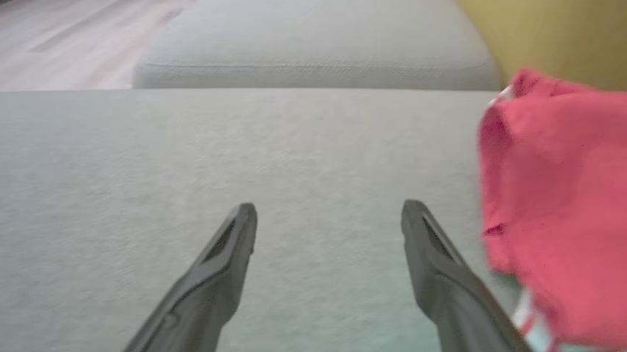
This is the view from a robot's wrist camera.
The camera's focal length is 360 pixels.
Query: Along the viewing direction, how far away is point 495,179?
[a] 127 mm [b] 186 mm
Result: [b]
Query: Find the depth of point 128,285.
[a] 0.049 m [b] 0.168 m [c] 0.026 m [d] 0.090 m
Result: [b]
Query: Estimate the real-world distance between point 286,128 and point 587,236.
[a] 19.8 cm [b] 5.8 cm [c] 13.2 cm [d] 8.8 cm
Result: [a]
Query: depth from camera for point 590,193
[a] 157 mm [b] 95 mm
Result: [a]
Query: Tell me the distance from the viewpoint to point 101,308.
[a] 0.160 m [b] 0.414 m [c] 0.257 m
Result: [a]
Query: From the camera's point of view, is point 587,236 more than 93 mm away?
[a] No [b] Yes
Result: [b]
